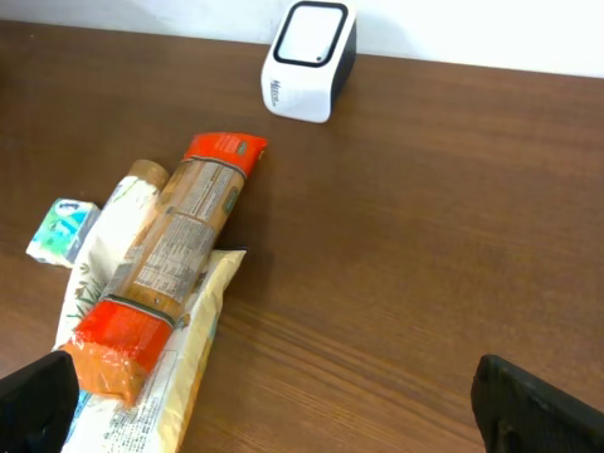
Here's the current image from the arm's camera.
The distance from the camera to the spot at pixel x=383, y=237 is 40.8 cm.
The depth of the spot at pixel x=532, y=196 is 41.2 cm.
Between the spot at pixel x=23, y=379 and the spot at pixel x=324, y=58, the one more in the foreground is the spot at pixel x=23, y=379.
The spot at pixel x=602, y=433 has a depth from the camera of 6.4 cm.
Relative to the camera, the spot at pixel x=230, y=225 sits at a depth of 43.8 cm.
